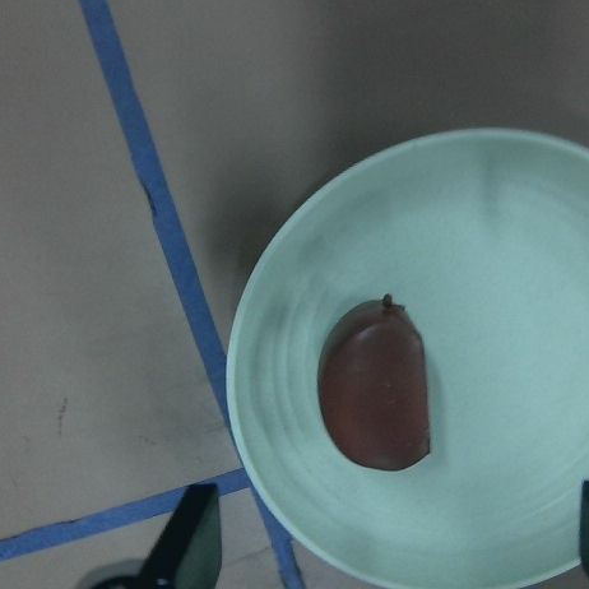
gripper tip distance to the bun near (379, 388) ... 2.3 in
